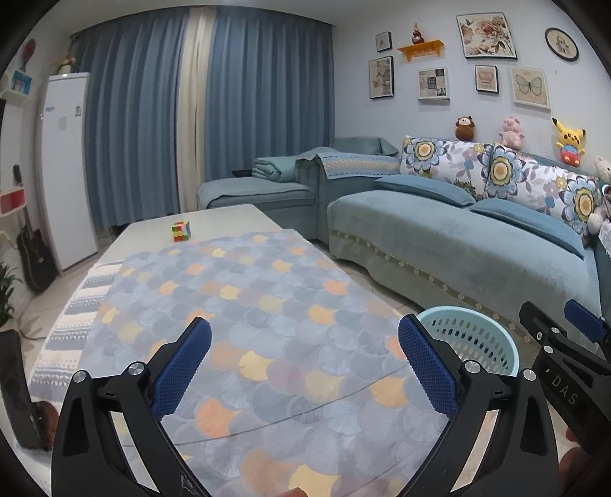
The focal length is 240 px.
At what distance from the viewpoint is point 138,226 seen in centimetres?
90.8

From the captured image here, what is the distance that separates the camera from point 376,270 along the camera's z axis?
114.9cm

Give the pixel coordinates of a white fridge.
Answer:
[64,168]

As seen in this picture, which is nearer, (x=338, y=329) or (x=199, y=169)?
(x=338, y=329)

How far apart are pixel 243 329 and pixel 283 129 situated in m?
2.412

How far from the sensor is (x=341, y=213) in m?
1.311

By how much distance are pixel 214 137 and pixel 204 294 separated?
2.095 meters

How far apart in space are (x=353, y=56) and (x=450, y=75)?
4.081 feet

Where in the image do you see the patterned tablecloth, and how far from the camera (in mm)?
(244,306), 400 mm

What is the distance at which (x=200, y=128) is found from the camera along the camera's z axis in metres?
1.881

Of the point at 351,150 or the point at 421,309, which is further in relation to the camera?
the point at 351,150

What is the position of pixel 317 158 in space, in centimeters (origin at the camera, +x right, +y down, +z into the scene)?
(7.2, -59.5, 138.5)

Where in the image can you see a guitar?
(34, 252)

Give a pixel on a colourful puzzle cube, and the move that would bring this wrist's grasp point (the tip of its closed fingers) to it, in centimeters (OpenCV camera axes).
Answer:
[181,231], offset (-41.9, -10.9, 58.4)

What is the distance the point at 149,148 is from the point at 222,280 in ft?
6.695

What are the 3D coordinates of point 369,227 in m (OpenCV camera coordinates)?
(0.314, -0.131, 1.135)

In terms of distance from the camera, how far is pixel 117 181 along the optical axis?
160.1cm

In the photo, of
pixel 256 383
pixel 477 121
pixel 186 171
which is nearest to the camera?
pixel 256 383

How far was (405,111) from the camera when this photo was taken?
1.645 meters

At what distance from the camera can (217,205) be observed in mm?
1246

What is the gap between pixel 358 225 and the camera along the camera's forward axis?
1210 millimetres
